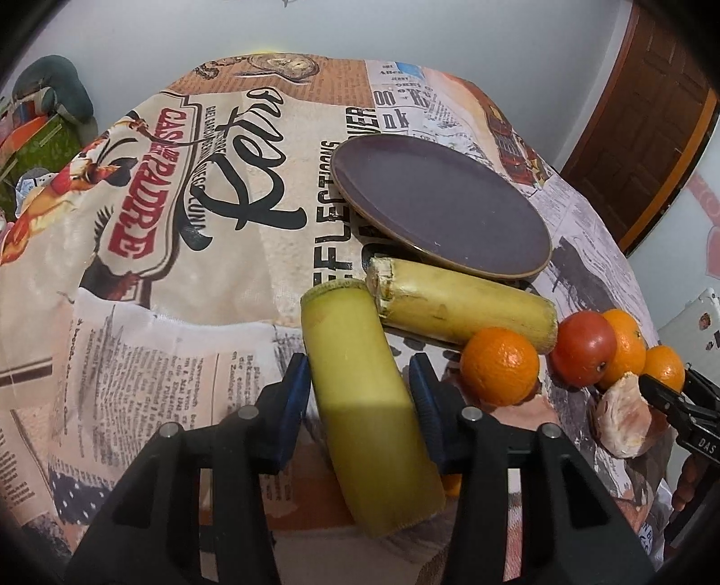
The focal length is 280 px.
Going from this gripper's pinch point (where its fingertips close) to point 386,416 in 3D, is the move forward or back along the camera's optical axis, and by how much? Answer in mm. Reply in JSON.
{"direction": "back", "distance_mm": 41}

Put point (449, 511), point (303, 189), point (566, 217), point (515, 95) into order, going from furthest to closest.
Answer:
point (515, 95) > point (566, 217) > point (303, 189) > point (449, 511)

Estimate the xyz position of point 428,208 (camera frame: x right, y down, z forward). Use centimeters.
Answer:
(5.2, -6.4, 20.4)

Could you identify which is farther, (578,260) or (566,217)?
(566,217)

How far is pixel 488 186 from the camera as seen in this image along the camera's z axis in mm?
241

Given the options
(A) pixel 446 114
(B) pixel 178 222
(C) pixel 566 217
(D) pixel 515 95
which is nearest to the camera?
(B) pixel 178 222

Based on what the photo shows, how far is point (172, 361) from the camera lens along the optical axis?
0.11 m

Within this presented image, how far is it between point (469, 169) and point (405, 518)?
289 millimetres

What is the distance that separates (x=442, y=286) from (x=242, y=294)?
0.340 feet

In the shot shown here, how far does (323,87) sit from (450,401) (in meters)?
0.44

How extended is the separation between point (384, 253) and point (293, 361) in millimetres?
94

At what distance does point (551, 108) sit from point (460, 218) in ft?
6.37

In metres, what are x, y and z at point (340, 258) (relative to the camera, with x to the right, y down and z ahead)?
(-0.012, -0.019, 0.165)

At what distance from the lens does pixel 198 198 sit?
17.1 cm

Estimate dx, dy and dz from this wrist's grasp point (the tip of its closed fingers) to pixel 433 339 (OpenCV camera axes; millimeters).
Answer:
(39, -8, 12)

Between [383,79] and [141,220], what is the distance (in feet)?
1.46

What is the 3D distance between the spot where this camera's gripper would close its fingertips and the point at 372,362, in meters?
0.03

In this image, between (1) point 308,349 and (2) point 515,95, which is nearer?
(1) point 308,349

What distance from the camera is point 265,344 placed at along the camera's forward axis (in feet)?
0.41

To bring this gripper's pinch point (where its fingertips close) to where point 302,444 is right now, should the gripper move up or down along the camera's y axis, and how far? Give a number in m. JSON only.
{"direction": "down", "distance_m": 0.030}

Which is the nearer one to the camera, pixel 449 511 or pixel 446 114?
pixel 449 511

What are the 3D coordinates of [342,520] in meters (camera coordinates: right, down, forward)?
(-0.007, 0.093, 0.083)

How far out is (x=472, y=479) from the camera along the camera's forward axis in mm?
49

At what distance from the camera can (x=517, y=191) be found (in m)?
0.24

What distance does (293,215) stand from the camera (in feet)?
0.58

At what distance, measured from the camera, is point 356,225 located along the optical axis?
182mm

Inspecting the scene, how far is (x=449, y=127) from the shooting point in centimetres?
32.0
